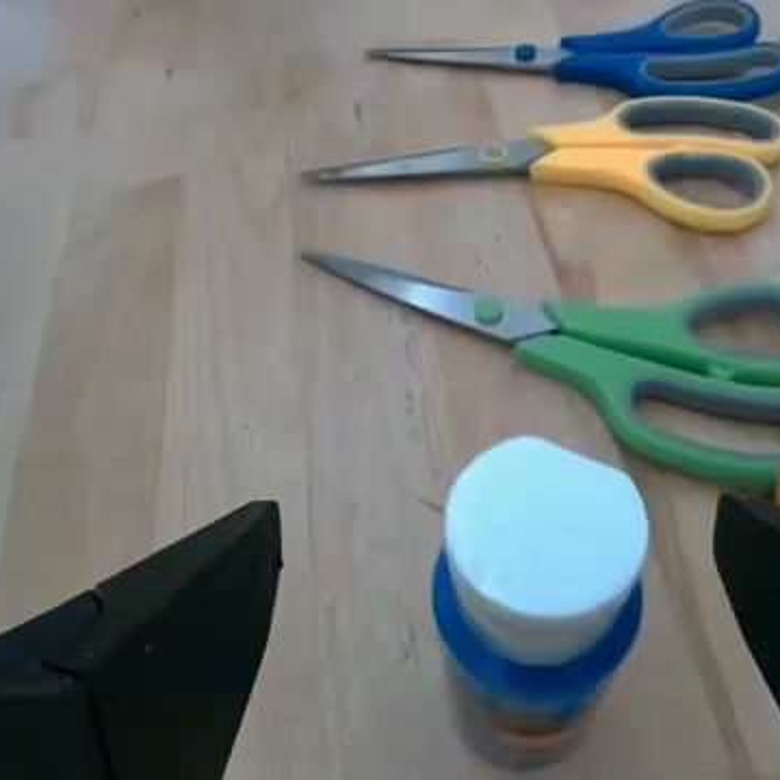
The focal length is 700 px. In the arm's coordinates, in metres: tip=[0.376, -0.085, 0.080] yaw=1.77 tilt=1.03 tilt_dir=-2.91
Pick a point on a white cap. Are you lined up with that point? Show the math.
White cap: pixel (542, 573)
Going straight down, the gripper lands at: (493, 520)
Gap right in the image: about 0.005 m
Gap up in the image: about -0.015 m
Image right, in the arm's axes = (cos(yaw), sin(yaw)) = (cos(1.77), sin(1.77)) = (-0.198, 0.980)
Image up, in the arm's axes = (-sin(yaw), cos(yaw)) = (-0.980, -0.198)
Move = gap right * image right + gap up * image up = 0.005 * (-0.198, 0.980) + (-0.015) * (-0.980, -0.198) = (0.014, 0.008) m
Target = tip + move = (0.376, -0.085) + (0.014, 0.008) = (0.390, -0.077) m
Length of the move = sqrt(0.014^2 + 0.008^2) = 0.016 m
Lined up (within 0.02 m)? 0.016 < 0.02, so yes
